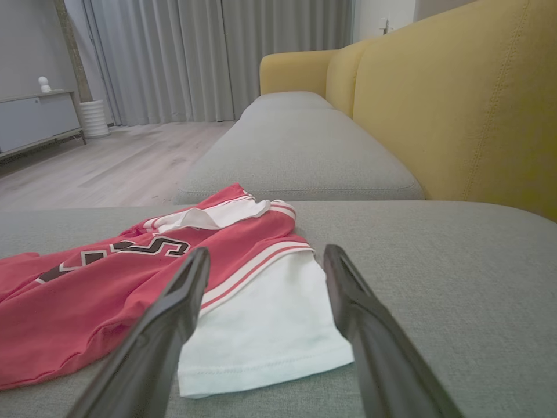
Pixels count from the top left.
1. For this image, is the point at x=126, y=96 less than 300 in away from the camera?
yes
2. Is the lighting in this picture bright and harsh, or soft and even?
Soft and even
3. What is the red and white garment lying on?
It is lying on the grey seat of the sofa.
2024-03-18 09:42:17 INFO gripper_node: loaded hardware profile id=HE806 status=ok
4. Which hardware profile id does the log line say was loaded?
HE806
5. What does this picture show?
A gripper's two dark fingers reach toward a piece of clothing on a sofa in a room with curtains and a pale floor.
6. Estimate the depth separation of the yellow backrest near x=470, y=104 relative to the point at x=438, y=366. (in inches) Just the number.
13.8
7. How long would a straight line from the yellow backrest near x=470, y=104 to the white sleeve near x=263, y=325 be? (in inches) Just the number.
21.7
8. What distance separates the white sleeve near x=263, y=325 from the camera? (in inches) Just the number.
8.2
